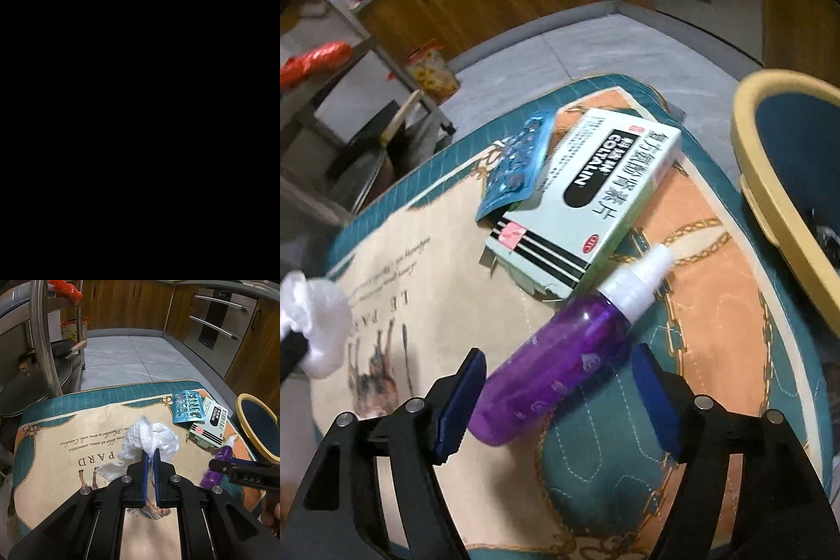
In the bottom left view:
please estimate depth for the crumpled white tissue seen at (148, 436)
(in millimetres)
115 mm
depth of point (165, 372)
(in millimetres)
840 mm
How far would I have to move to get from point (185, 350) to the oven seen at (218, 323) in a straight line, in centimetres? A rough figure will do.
47 cm
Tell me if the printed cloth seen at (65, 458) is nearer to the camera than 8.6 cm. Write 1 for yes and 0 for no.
0
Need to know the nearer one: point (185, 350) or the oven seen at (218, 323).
the oven seen at (218, 323)
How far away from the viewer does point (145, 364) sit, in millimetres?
878 mm
